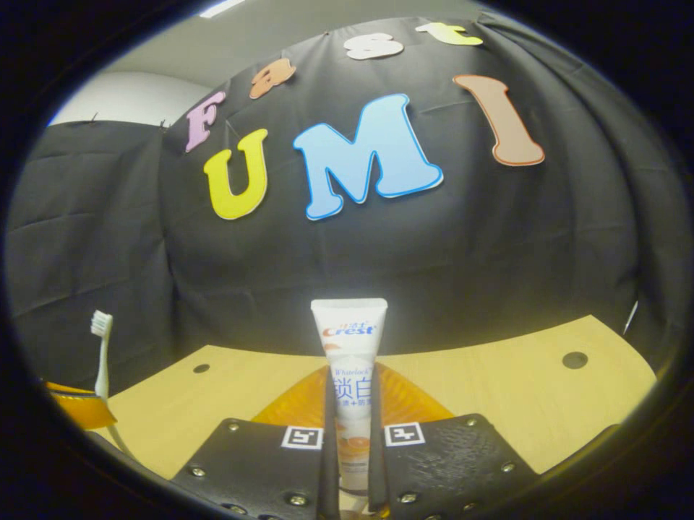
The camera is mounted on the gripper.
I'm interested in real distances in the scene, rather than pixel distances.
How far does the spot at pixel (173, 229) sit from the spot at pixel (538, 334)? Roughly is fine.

135 cm

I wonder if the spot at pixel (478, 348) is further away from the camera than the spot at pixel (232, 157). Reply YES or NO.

NO

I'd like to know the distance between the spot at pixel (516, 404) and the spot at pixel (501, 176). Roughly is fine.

48 cm

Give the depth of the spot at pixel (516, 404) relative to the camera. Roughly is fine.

19 cm

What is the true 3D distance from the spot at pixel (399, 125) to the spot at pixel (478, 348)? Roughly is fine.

58 cm

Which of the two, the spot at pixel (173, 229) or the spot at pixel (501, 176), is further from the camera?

the spot at pixel (173, 229)

